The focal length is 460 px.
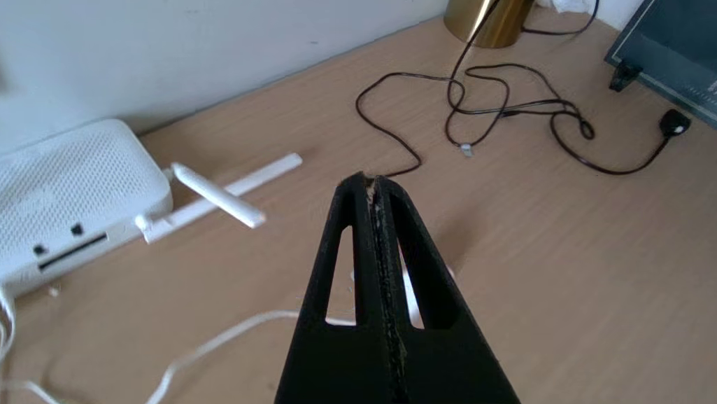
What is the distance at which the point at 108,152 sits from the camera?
422mm

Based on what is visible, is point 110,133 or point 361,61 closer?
point 110,133

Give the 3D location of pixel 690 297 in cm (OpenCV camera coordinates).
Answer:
(32.9, 9.5, 46.6)

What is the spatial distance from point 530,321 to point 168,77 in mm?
436

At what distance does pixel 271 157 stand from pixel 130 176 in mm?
151

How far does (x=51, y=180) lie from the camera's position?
1.286 ft

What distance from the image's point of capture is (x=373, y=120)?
1.883ft

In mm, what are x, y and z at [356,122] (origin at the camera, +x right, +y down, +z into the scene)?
(-4, -98, 568)

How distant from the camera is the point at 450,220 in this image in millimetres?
486

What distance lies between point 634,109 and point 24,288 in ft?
2.56

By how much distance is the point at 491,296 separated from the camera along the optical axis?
0.43 m

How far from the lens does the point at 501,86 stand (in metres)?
0.67

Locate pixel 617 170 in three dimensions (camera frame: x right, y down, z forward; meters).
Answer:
(0.322, -0.039, 0.584)

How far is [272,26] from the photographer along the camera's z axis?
1.734ft

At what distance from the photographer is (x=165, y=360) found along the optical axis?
34.2 cm

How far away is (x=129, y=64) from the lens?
1.407ft

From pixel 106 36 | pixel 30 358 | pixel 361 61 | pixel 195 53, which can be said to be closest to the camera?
pixel 30 358

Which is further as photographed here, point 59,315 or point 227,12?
point 227,12

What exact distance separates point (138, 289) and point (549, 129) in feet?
1.75

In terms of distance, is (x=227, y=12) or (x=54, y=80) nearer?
(x=54, y=80)

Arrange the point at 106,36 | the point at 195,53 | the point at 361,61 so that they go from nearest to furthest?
1. the point at 106,36
2. the point at 195,53
3. the point at 361,61

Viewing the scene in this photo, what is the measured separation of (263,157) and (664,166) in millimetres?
509

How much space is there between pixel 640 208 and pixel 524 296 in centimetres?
21.8
